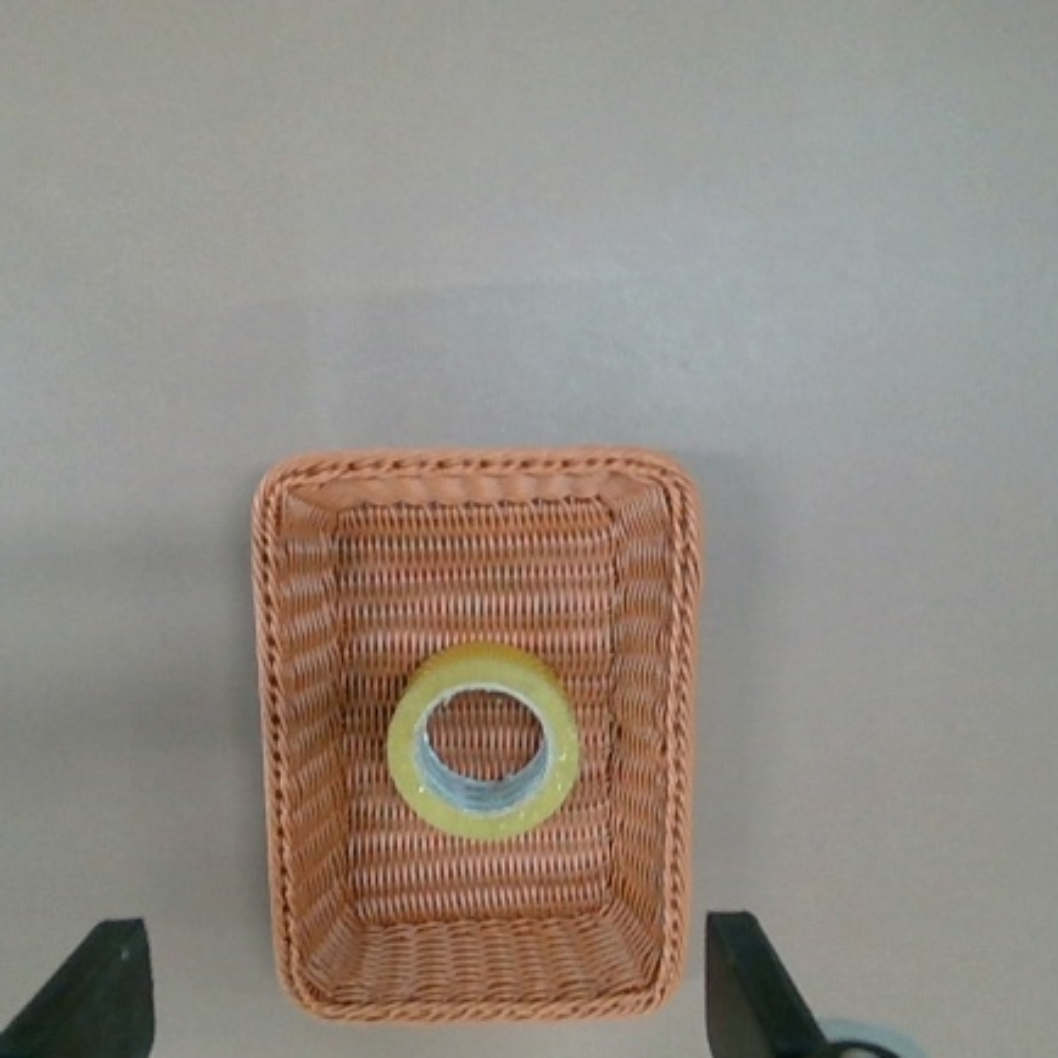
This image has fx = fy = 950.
Of the two objects the basket at x=391, y=554 and the tape, which is shorter lengthwise in real life?
Options: the tape | the basket
the tape
Quick one: in the image, is the basket at x=391, y=554 down or up from the tape?
Options: down | up
up
